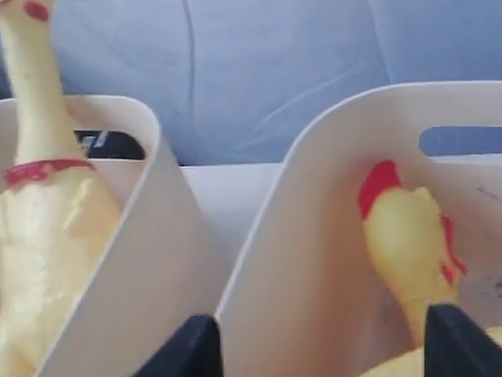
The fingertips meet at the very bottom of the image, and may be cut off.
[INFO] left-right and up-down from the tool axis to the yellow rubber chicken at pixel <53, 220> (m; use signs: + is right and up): [-0.145, -0.054]
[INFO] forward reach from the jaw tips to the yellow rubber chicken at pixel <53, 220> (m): 0.204
